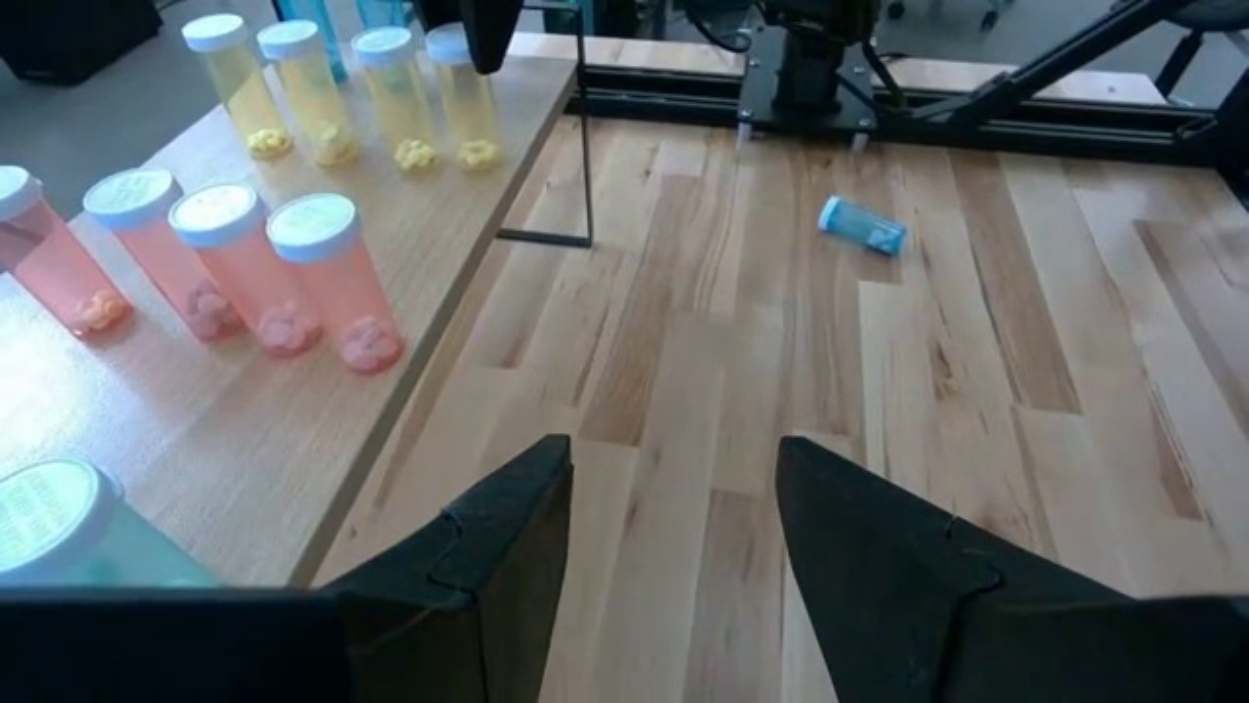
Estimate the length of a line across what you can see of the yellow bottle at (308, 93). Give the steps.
Physical size ≈ 2.4 cm
Edges: (289, 103), (333, 81)
Size in pixels = sqrt((333 - 289)^2 + (103 - 81)^2) = 49 px
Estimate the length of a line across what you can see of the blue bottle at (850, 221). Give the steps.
Physical size ≈ 6.4 cm
Edges: (822, 209), (901, 244)
Size in pixels = sqrt((901 - 822)^2 + (244 - 209)^2) = 86 px
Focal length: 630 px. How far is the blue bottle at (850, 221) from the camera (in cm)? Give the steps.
Depth = focal length * physical size / size in pixels = 630 * 6.4 / 86 = 46.9 cm
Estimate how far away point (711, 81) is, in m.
0.635
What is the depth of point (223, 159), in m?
0.327
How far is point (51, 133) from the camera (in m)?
2.311
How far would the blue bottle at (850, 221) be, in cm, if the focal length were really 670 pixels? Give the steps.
Depth = focal length * physical size / size in pixels = 670 * 6.4 / 86 = 49.9 cm
